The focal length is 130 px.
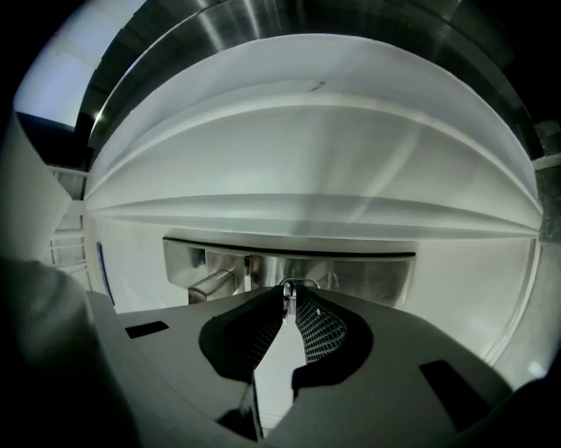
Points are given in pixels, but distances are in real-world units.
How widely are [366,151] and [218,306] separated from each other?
140 millimetres

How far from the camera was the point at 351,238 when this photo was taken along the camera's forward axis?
0.315 feet

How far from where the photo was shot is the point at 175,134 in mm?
100

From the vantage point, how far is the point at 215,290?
0.349ft

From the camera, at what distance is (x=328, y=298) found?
78 mm

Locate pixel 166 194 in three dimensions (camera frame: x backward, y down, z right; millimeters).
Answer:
(-120, -32, -133)

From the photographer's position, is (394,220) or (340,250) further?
(340,250)

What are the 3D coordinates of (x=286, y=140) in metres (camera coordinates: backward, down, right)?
(-0.087, -0.060, 0.002)

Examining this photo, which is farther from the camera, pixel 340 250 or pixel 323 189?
pixel 340 250

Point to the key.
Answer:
(287, 295)

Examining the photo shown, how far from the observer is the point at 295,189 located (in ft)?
0.31

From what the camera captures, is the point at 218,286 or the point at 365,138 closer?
the point at 365,138

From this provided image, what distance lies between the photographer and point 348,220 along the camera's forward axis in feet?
0.31

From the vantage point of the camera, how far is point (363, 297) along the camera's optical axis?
113 millimetres

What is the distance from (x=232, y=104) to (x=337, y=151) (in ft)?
0.30

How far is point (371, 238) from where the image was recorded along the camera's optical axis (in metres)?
0.09

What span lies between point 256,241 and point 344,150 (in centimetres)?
10.9

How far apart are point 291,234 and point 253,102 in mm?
109
